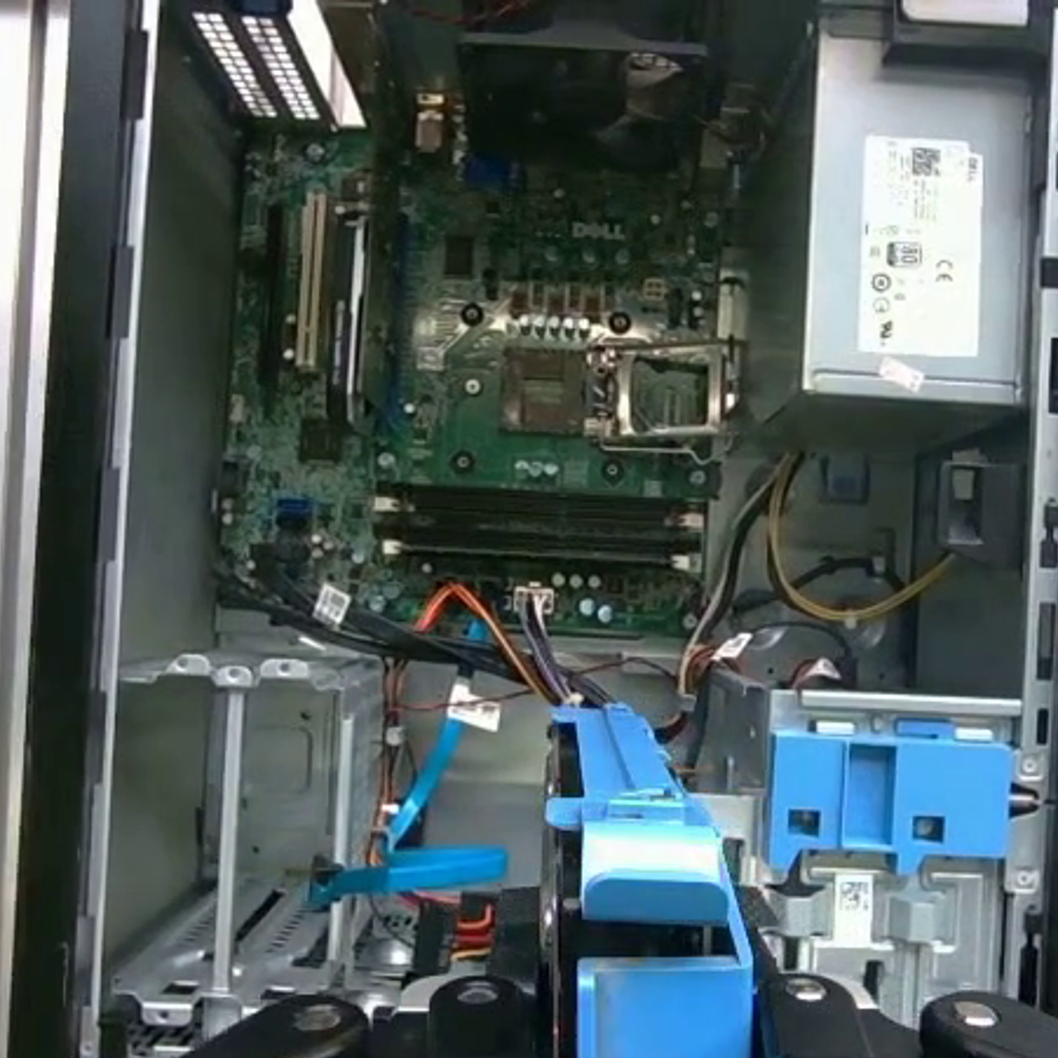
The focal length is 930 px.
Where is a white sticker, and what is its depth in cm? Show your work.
Position in the image: (923, 186)
Edge pixels: (918, 355), (923, 139)
Size in pixels = √((923 - 918)² + (355 - 139)²) = 216 px
Real size ≈ 7.8 cm
Distance = focal length × real size / size in pixels = 930 × 7.8 / 216 = 33.6 cm
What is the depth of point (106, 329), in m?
0.310
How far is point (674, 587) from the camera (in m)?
0.466
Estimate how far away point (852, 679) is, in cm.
40.3
